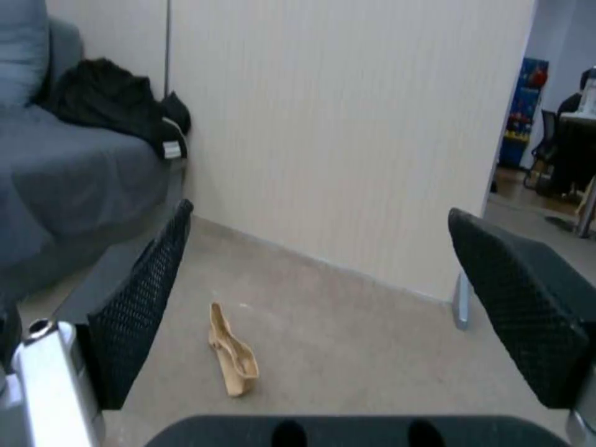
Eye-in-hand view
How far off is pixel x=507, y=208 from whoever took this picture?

3023 millimetres

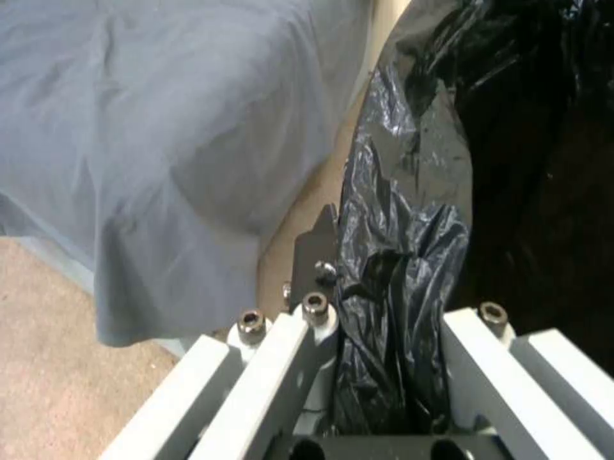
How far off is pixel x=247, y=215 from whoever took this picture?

389 millimetres

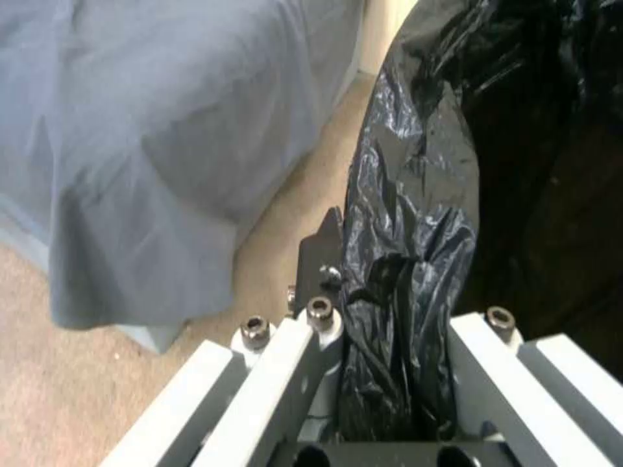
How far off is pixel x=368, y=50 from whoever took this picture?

859 millimetres

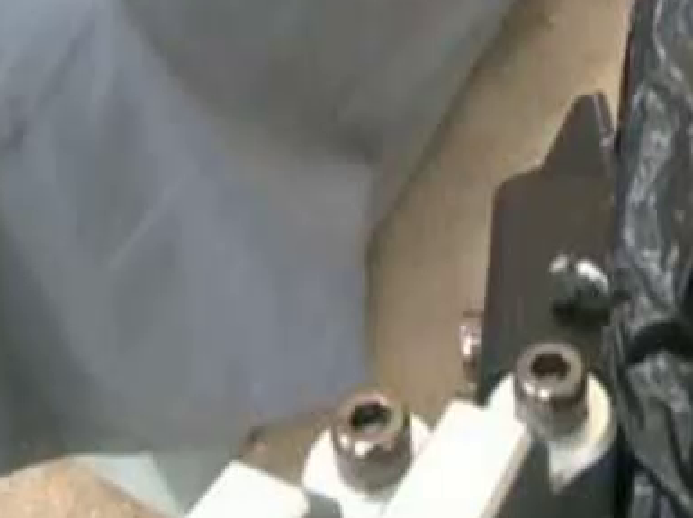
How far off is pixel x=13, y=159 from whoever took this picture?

310 millimetres

